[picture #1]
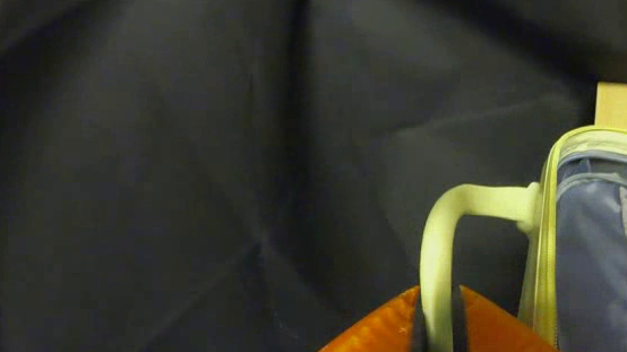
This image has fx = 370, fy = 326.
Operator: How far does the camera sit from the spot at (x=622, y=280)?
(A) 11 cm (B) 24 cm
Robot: (A)
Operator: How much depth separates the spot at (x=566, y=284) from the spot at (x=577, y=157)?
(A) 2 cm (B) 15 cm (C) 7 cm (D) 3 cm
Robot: (D)
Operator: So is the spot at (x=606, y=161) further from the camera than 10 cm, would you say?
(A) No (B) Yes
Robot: (B)
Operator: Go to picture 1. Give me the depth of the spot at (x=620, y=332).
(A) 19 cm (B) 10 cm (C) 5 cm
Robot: (B)
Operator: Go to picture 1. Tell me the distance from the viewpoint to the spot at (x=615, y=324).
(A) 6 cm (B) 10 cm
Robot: (B)
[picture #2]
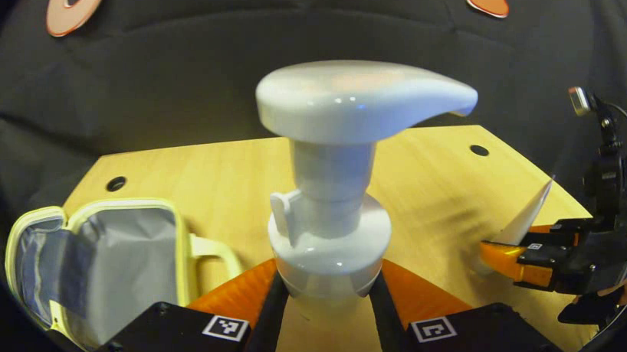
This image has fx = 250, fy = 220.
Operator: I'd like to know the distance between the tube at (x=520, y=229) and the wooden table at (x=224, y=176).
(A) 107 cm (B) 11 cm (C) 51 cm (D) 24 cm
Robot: (C)
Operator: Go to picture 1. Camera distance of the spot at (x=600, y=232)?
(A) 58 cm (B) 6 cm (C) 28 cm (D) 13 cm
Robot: (D)
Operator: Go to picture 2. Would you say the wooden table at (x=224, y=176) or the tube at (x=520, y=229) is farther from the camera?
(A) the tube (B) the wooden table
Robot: (B)
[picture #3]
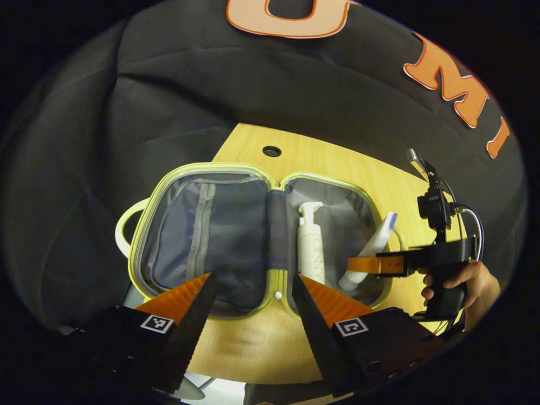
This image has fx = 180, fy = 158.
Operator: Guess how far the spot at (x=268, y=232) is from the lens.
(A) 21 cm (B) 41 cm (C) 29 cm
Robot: (C)
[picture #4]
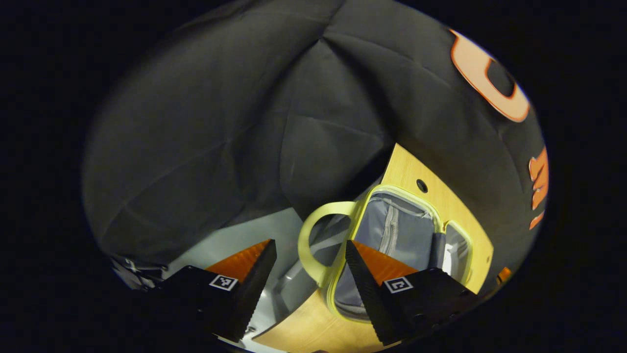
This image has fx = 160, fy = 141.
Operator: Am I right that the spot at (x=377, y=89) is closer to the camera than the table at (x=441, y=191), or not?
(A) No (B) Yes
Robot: (B)
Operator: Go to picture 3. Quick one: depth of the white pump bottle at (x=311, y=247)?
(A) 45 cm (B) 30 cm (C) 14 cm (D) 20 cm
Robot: (B)
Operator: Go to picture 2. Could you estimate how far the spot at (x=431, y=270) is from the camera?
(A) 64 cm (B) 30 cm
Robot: (B)
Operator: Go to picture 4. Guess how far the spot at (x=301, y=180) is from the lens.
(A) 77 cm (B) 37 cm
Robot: (A)
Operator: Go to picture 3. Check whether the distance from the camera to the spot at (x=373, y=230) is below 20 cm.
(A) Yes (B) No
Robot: (B)
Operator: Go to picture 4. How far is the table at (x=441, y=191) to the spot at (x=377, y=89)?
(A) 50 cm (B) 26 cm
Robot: (A)
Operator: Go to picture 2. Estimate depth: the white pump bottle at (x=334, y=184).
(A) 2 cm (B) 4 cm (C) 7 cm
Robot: (C)
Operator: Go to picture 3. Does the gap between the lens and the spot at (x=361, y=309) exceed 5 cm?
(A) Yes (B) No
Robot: (A)
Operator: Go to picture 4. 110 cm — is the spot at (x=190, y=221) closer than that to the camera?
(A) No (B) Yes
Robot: (B)
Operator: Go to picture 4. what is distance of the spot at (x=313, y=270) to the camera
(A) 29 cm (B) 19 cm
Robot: (B)
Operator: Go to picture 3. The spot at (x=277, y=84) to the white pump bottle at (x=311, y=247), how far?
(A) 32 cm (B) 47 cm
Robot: (B)
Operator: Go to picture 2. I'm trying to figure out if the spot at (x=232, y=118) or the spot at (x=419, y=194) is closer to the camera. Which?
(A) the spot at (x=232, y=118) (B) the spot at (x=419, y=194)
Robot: (B)
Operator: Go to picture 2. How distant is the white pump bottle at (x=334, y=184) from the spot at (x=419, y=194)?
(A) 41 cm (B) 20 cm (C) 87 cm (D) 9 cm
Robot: (A)
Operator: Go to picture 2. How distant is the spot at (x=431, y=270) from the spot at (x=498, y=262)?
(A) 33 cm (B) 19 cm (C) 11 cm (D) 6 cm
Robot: (C)
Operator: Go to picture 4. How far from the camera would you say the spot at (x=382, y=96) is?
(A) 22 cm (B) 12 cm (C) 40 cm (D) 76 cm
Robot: (C)
